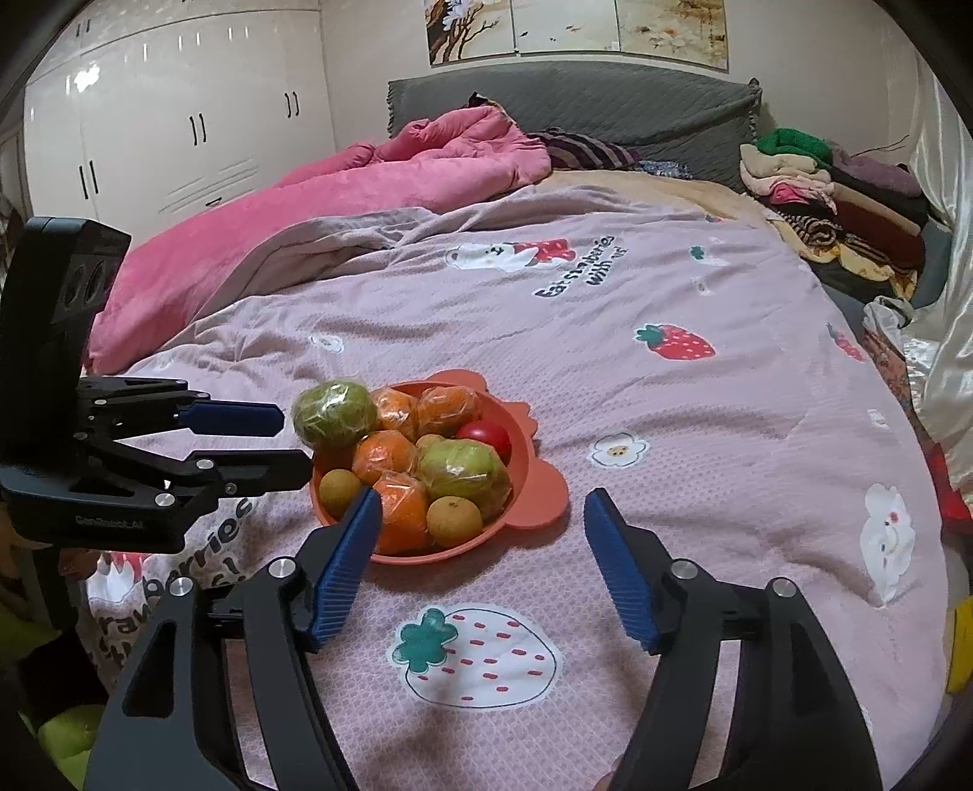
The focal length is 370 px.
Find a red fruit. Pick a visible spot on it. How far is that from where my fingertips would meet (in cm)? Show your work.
Where the fingertips would meet: at (485, 503), depth: about 12.9 cm
Red fruit: at (488, 432), depth: about 22.8 cm
Forward = object depth - fingertip depth = 22.8 - 12.9 = 9.9 cm
Right of the fingertips: about 0.2 cm
Down from the fingertips: about -1.7 cm
Total distance = sqrt(forward^2 + right^2 + down^2) = sqrt(9.9^2 + 0.2^2 + (-1.7)^2) = 10.0 cm
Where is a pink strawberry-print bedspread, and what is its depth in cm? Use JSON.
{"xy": [691, 375], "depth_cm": 26.0}
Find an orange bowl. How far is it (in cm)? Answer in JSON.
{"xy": [539, 498], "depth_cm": 18.2}
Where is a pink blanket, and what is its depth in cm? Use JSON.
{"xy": [356, 182], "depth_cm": 56.4}
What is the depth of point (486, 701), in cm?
12.3
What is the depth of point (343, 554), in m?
0.082
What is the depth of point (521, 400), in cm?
26.3
